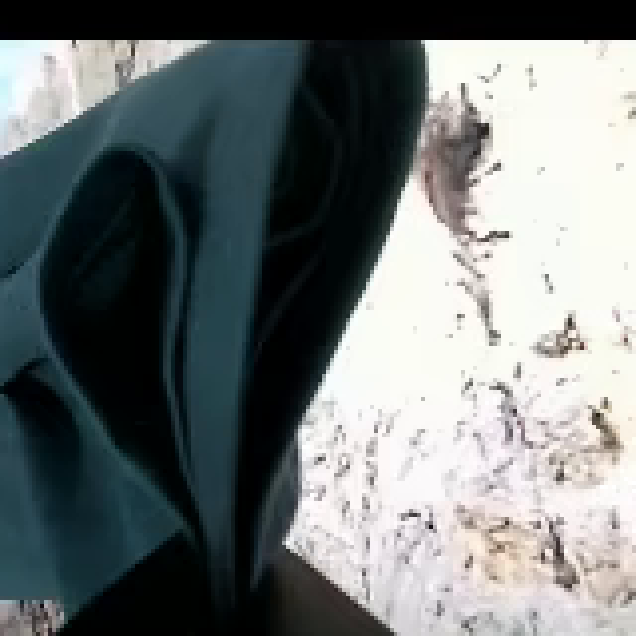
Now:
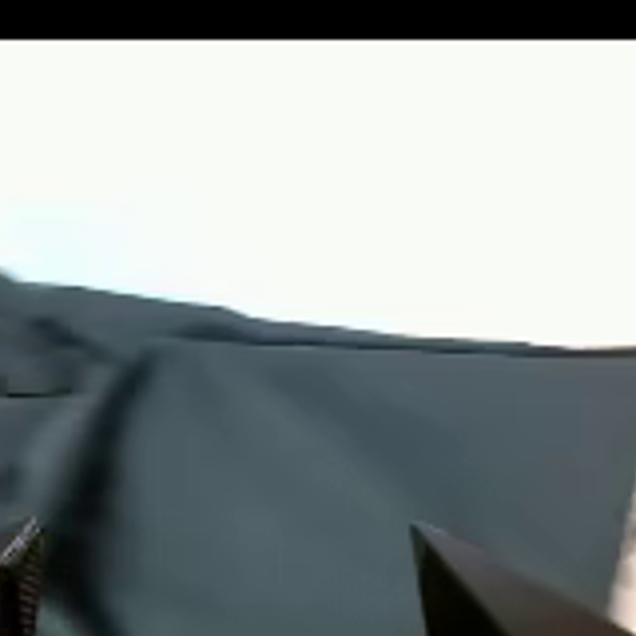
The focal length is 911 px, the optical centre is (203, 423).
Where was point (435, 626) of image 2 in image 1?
on the gripper
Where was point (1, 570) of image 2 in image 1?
on the gripper
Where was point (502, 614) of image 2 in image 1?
on the gripper
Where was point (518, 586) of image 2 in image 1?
on the gripper
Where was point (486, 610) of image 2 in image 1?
on the gripper
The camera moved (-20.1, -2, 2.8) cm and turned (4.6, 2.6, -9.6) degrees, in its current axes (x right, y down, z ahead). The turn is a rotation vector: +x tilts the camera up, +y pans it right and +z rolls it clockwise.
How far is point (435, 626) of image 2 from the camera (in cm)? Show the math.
Match in image 1: it moves with the camera, so can't triangulate
Depth ≈ 18.0 cm
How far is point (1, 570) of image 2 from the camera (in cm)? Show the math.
Match in image 1: it moves with the camera, so can't triangulate
Depth ≈ 17.3 cm
